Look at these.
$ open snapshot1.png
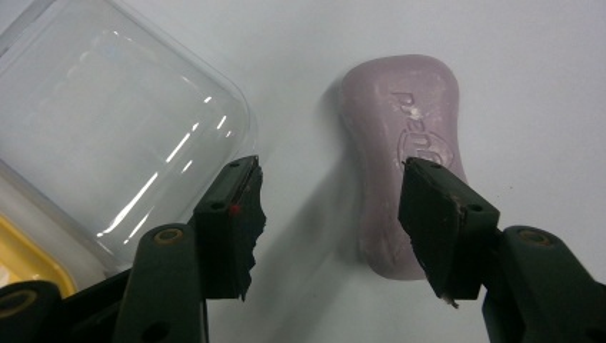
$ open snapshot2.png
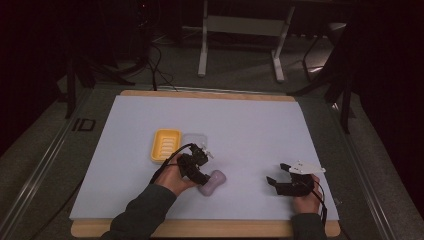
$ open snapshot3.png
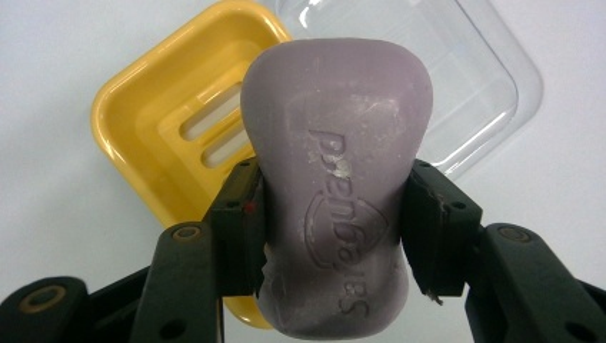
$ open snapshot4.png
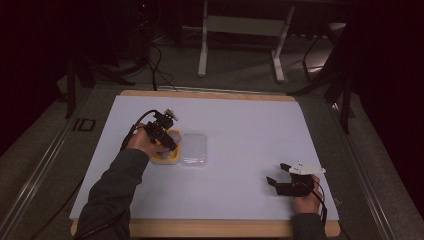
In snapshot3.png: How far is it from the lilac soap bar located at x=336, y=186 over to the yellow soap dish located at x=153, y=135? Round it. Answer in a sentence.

It's about 11cm.

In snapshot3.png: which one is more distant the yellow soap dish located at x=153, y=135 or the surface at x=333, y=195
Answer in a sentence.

The farther one is the yellow soap dish located at x=153, y=135.

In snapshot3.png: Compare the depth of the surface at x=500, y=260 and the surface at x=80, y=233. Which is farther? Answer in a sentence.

The surface at x=80, y=233 is further.

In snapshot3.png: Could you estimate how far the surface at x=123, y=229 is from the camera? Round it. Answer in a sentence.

The camera is 16cm from the surface at x=123, y=229.

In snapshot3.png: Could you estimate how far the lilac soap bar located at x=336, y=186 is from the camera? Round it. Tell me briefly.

Roughly 8cm.

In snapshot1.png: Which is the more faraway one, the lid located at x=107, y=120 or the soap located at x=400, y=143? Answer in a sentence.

I'd go with the lid.

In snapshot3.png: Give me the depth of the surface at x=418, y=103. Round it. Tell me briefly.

About 8cm from the camera.

